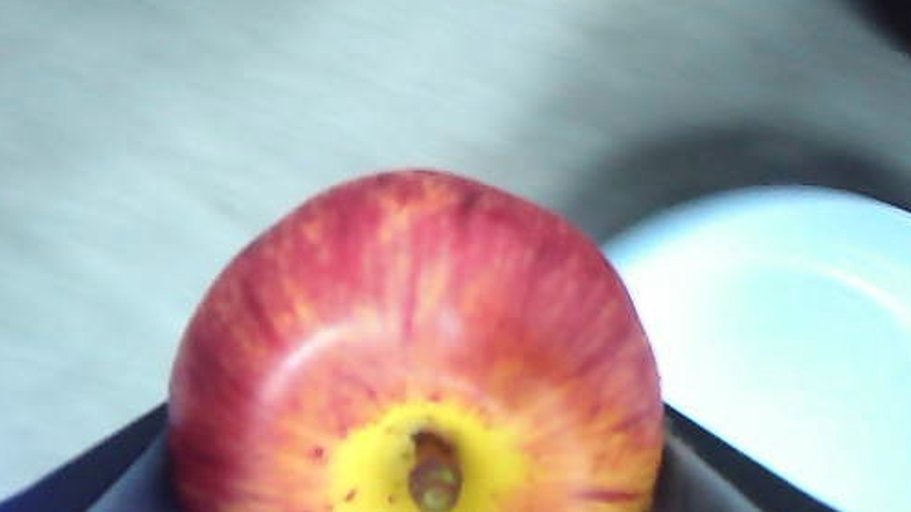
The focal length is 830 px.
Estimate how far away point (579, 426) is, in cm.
10.2
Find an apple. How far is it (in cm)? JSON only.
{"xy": [416, 406], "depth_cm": 10.0}
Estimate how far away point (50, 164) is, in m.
0.271
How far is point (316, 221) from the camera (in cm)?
10.8
